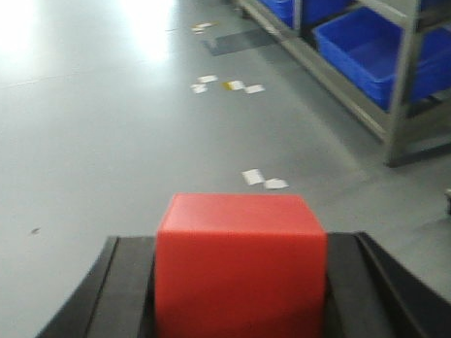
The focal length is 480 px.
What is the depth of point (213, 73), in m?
2.105
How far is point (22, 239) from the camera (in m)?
1.393
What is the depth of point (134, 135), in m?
1.773
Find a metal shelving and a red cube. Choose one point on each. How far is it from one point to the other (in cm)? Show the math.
Metal shelving: at (400, 127), depth ≈ 150.2 cm
Red cube: at (240, 258), depth ≈ 9.3 cm
Difference in the image plane ≈ 51.7 cm
Depth difference = 150.2 - 9.3 = 140.9 cm
Straight-line distance = √(difference in the image plane² + depth difference²) = √(51.7² + 140.9²) = 150.1 cm
